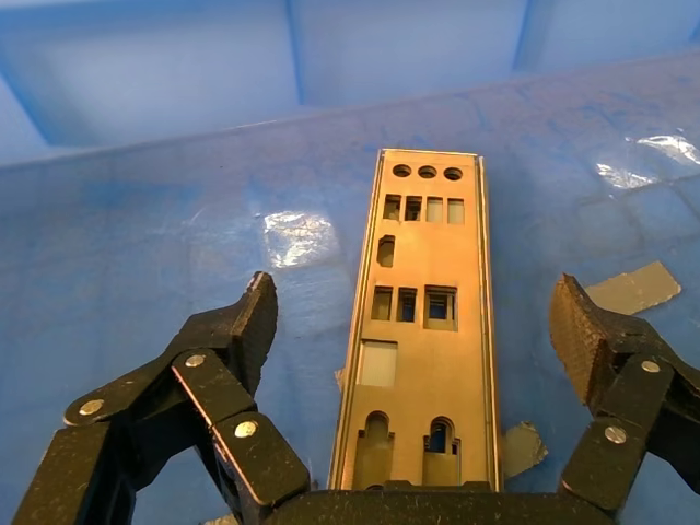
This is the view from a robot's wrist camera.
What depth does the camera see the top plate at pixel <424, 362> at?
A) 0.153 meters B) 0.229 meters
A
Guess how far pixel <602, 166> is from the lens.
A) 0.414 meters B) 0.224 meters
B
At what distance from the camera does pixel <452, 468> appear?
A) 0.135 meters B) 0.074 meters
A
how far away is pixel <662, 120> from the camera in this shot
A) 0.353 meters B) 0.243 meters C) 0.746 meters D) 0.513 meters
B
